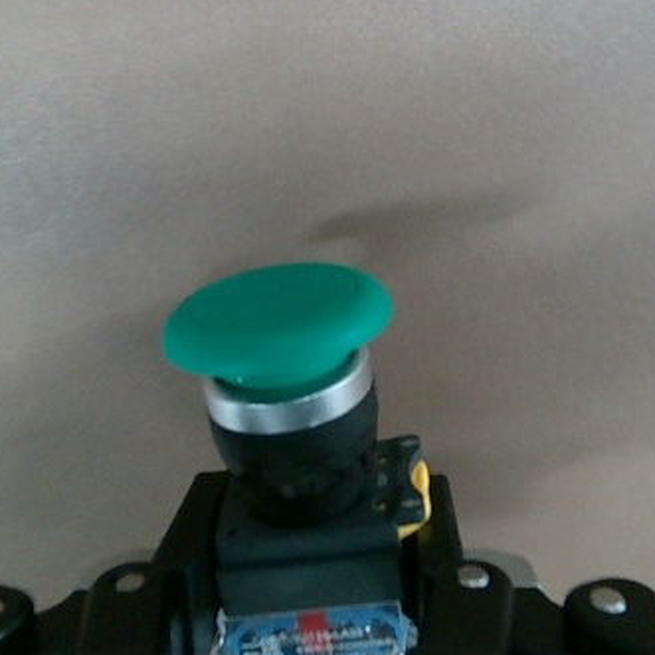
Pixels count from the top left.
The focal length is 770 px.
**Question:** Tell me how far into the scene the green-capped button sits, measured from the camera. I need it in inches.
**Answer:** Around 5.0 inches.

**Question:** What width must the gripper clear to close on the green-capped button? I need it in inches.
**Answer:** About 1.5 inches across.

